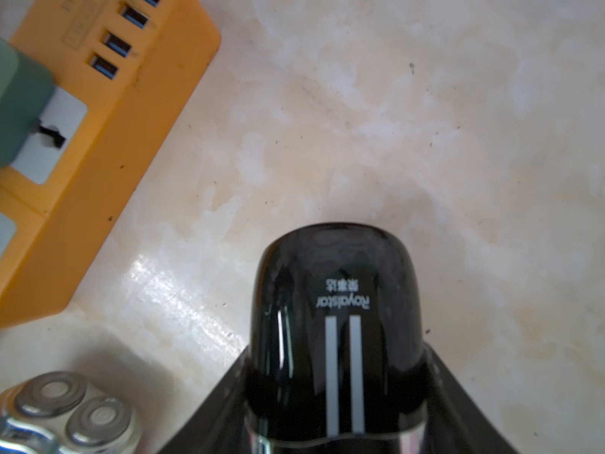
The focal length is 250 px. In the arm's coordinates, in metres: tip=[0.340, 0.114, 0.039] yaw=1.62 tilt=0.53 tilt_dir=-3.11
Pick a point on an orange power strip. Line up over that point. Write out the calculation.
Orange power strip: pixel (127, 54)
Where the gripper would land: (335, 333)
Error right in the picture ≈ -0.082 m
Error up in the picture ≈ 0.109 m
Picture right, in the arm's axes = (cos(yaw), sin(yaw)) = (cos(1.62), sin(1.62)) = (-0.049, 0.999)
Picture up, in the arm's axes = (-sin(yaw), cos(yaw)) = (-0.999, -0.049)
Move = error right × picture right + error up × picture up = -0.082 × (-0.049, 0.999) + 0.109 × (-0.999, -0.049) = (-0.105, -0.087) m
Target = tip + move = (0.340, 0.114) + (-0.105, -0.087) = (0.235, 0.027) m
Length of the move = √((-0.105)² + (-0.087)²) = 0.136 m
Already lined up (within 0.02 m)? 0.136 ≥ 0.02, so no
